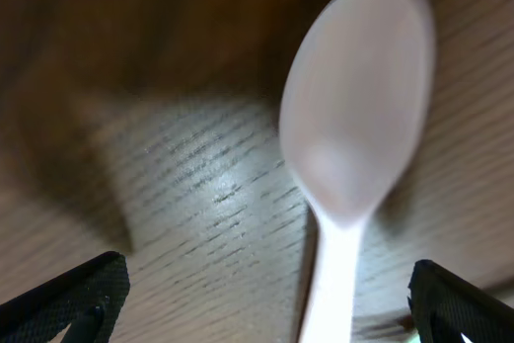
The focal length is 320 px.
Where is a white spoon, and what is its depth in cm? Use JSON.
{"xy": [358, 89], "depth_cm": 7.5}
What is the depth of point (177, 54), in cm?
7.1
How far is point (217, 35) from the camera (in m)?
0.069
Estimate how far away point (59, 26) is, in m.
0.067
